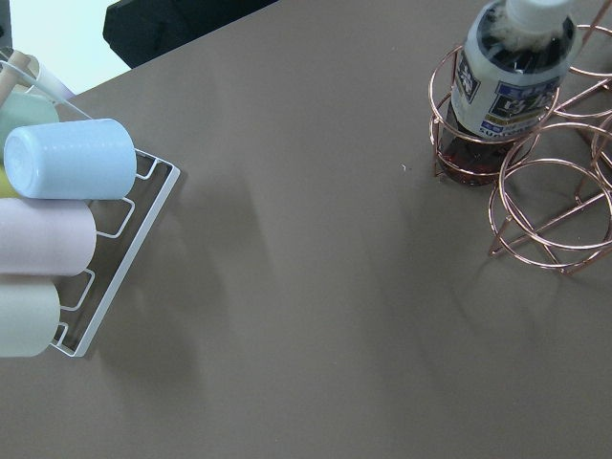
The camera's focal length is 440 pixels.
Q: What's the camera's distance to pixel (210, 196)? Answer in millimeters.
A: About 481mm.
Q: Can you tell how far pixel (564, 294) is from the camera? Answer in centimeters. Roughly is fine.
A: Somewhere near 37cm.
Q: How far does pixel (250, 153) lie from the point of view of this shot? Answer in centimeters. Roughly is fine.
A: Depth: 48cm.
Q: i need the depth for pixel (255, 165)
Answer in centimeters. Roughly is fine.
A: 48cm, roughly.
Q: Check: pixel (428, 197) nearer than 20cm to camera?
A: No.
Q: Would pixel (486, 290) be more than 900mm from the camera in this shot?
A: No.
